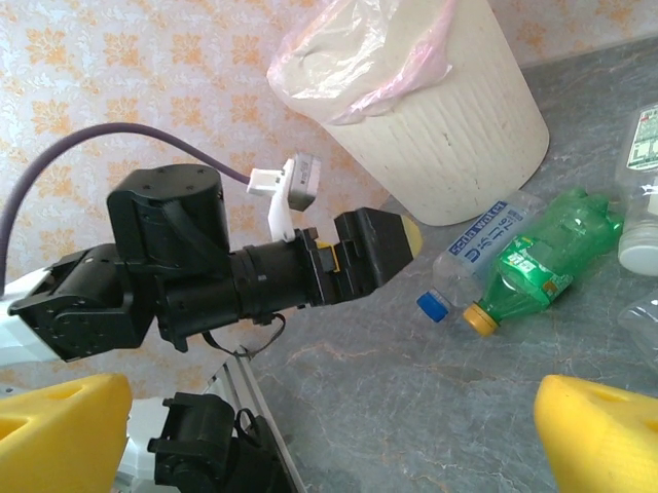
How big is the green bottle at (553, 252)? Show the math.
Real size ≈ 15.8 cm
Endpoints: (475, 329), (607, 200)
Size in the image = √((607 - 475)² + (329 - 200)²) = 185 px
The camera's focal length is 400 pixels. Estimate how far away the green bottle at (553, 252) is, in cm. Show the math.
Depth = focal length × real size / size in the image = 400 × 15.8 / 185 = 34.2 cm
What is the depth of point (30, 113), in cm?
56.3
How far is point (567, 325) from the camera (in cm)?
34.4
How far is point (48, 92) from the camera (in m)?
0.57
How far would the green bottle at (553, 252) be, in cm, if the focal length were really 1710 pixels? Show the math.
Depth = focal length × real size / size in the image = 1710 × 15.8 / 185 = 146.0 cm
